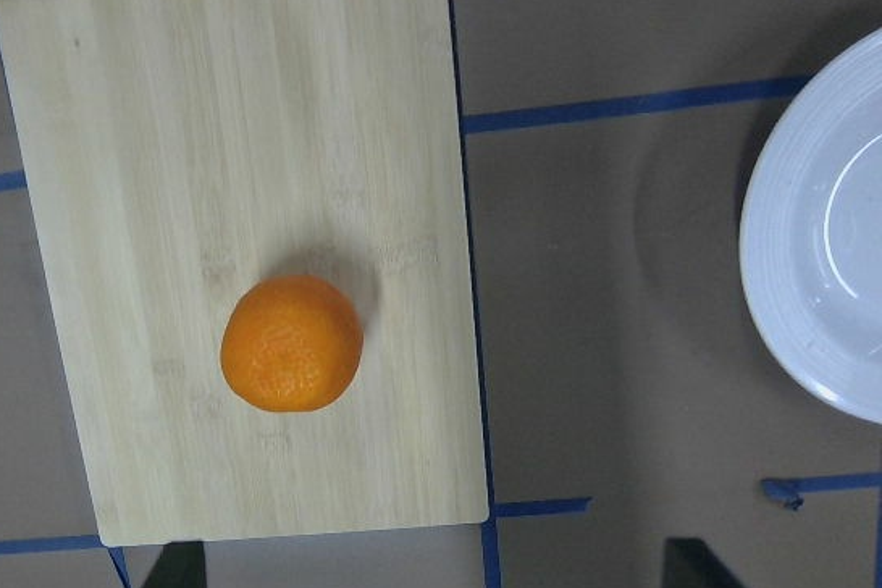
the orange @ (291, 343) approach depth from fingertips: 198 mm
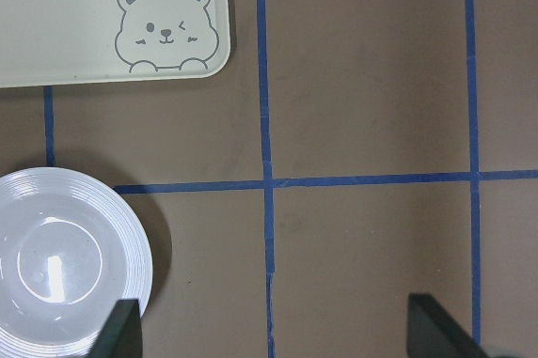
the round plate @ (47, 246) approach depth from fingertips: 321 mm
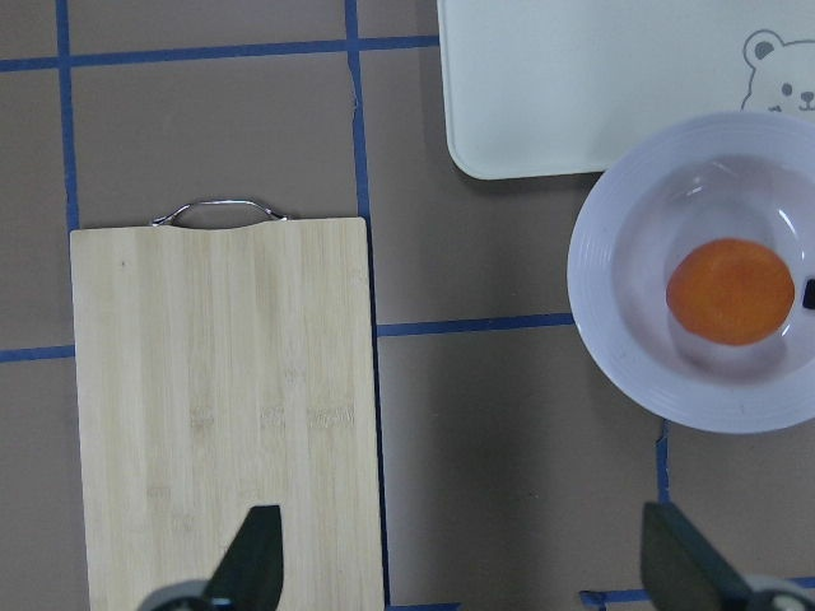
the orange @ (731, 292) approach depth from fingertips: 273 mm
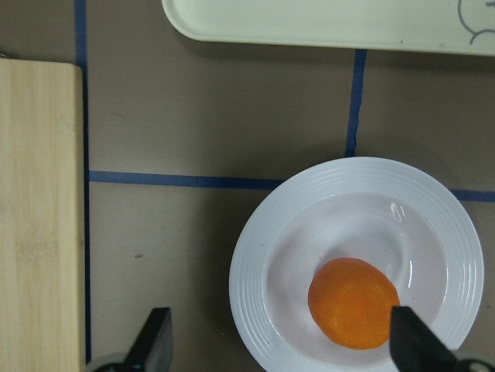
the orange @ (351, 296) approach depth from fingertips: 113 mm
